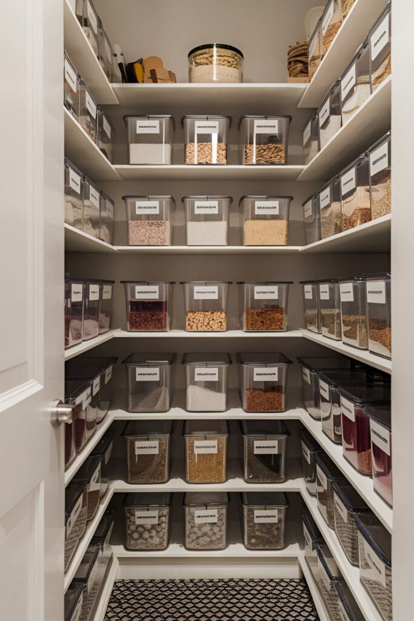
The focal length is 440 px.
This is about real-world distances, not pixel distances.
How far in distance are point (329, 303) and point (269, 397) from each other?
585 millimetres

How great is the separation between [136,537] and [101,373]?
860 mm

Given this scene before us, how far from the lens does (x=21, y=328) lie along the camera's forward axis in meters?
0.85

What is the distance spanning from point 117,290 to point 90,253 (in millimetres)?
247

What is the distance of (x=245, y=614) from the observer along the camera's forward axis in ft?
6.31

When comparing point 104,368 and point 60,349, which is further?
point 104,368

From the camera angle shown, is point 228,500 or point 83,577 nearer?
point 83,577

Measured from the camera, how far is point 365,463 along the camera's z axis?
1.42 m

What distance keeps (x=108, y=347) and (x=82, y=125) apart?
1171mm

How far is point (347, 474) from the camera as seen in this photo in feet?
4.73

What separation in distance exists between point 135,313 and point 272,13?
5.76ft

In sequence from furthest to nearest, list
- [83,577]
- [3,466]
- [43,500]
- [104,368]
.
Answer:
[104,368], [83,577], [43,500], [3,466]

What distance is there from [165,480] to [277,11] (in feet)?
8.16

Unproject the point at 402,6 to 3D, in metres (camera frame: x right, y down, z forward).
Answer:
(0.44, -0.69, 1.00)

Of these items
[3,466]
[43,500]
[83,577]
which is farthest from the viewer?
[83,577]

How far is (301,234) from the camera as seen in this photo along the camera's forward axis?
2.39 metres

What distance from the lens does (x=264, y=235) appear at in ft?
6.84

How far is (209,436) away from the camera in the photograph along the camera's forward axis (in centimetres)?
210

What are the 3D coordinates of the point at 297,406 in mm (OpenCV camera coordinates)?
(460, 487, 2256)

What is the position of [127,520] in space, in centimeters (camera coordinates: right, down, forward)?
(-39, 102, 216)

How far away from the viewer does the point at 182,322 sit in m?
2.38

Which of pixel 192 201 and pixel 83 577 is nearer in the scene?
pixel 83 577

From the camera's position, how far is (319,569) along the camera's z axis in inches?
73.6
